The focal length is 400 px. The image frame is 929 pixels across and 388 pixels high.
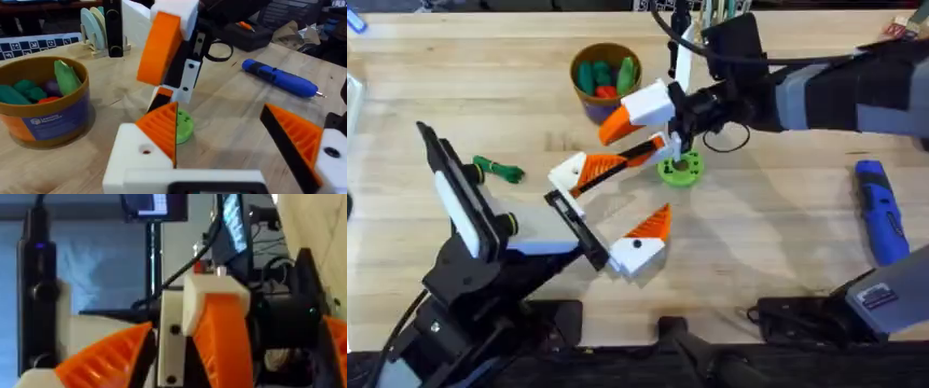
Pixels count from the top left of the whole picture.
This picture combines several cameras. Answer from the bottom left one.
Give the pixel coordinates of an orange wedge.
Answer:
[231,354]

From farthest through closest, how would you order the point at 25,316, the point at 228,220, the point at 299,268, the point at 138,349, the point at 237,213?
the point at 228,220
the point at 237,213
the point at 299,268
the point at 25,316
the point at 138,349

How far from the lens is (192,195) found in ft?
9.040

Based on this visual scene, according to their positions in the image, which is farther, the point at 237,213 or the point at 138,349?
the point at 237,213

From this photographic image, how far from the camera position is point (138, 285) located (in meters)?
2.442

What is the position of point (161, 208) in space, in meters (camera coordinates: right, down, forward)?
(-0.055, -0.410, 2.036)

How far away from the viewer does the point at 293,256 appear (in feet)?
1.854

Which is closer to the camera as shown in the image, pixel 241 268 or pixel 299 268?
pixel 299 268

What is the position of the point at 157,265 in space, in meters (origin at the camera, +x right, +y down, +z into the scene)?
(-0.095, -0.155, 2.484)

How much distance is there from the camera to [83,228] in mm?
2635

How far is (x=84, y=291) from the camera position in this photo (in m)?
2.412

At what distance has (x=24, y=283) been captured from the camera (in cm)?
33.6

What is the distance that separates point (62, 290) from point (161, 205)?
173.0 centimetres

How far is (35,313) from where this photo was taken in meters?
0.339

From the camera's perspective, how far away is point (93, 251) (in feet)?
8.363

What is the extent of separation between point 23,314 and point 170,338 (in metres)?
0.133

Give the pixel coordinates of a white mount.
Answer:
(213, 287)

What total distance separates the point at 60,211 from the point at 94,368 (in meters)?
2.705

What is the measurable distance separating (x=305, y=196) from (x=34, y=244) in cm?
34.4
